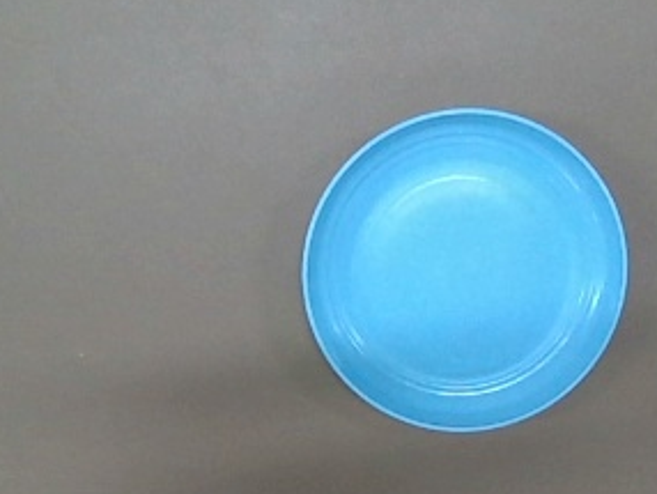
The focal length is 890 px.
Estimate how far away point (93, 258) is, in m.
0.557
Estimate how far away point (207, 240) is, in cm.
55.7
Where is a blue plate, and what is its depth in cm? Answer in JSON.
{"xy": [467, 247], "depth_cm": 55.4}
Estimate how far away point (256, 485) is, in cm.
58.7
